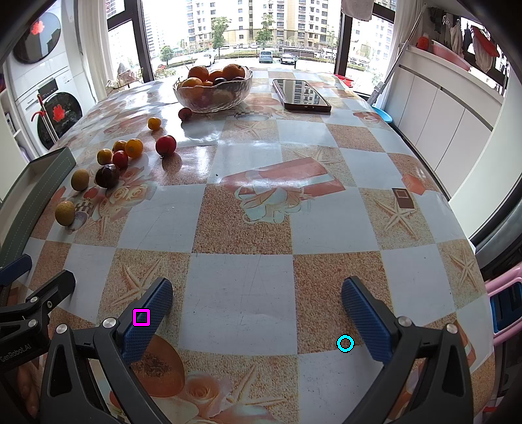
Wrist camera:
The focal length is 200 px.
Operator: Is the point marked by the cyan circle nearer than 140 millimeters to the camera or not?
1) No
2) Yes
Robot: 2
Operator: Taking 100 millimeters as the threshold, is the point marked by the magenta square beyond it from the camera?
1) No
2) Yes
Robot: 1
